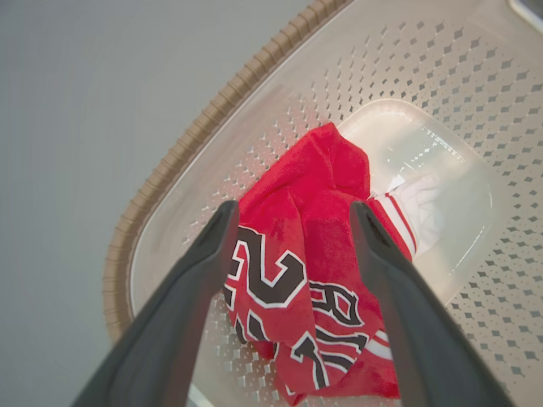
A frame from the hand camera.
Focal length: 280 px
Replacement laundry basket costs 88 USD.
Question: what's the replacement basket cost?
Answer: 88 USD

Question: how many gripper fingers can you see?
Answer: Two fingers

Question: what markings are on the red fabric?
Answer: It has white numbers and lettering with black outlines, plus white stripes.

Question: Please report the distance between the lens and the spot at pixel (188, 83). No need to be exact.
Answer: 29 centimetres

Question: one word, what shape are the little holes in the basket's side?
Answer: Diamond

